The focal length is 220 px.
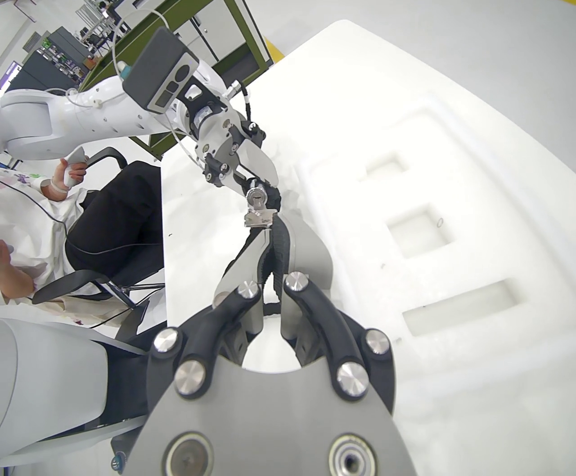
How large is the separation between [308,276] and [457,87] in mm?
383

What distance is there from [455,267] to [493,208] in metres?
0.075

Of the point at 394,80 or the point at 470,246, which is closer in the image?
the point at 470,246

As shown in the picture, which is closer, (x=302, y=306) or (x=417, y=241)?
(x=302, y=306)

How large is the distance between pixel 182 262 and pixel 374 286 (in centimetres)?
35.7

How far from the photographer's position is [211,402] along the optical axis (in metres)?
0.053

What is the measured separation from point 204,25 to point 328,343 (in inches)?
75.61

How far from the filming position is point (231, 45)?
4.768 feet

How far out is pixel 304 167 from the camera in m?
0.310

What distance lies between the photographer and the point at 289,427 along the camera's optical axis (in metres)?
0.049

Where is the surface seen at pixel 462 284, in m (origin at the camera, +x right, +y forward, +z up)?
(0.173, 0.193, -0.053)

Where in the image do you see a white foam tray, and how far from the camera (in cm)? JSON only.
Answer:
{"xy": [418, 235], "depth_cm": 23.4}

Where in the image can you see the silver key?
(258,218)

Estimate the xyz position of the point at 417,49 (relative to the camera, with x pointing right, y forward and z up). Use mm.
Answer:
(766, 1097, 1003)

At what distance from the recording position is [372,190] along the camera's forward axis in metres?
0.264

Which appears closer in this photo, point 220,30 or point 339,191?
point 339,191

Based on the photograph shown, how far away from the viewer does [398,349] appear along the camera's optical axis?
19.4 cm

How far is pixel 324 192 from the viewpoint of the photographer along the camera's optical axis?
0.287 meters

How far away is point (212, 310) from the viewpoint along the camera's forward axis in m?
0.076
